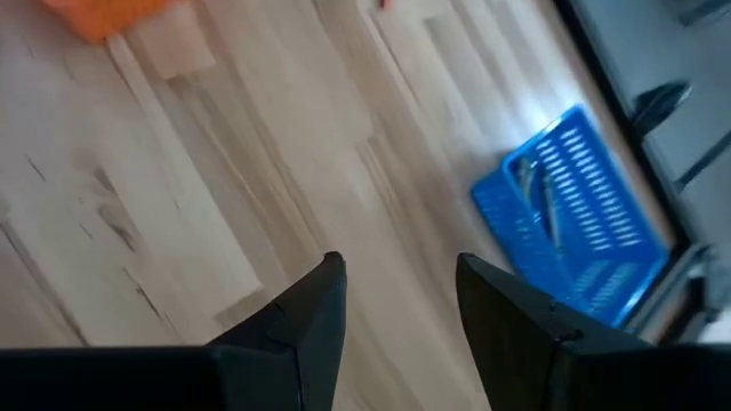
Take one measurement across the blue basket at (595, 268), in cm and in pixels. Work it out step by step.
True size ~ 11.6 cm
Edges: (516, 267), (630, 196)
Apparent size = sqrt((630 - 516)**2 + (267 - 196)**2) = 134 px
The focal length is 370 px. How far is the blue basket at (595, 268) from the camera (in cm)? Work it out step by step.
Distance = focal length * true size / apparent size = 370 * 11.6 / 134 = 32.0 cm
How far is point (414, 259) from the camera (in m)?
0.280
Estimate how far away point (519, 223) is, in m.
0.273
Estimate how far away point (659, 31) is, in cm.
214.6
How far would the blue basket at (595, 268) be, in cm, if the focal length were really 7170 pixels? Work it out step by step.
Distance = focal length * true size / apparent size = 7170 * 11.6 / 134 = 620.7 cm
